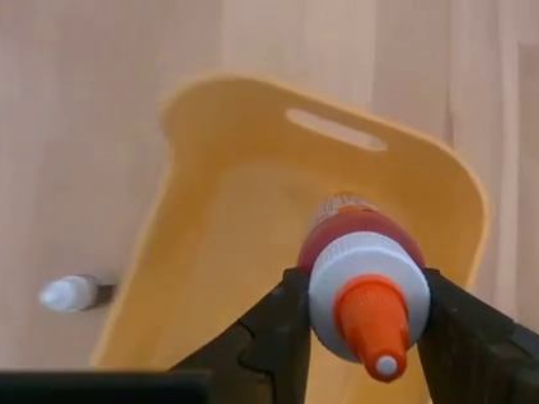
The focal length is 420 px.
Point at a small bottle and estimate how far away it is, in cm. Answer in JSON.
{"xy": [370, 294], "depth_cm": 8.4}
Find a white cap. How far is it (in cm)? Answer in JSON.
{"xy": [68, 294], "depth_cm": 19.2}
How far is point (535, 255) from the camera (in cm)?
25.1
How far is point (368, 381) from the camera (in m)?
0.23
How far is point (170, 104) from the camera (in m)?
0.17
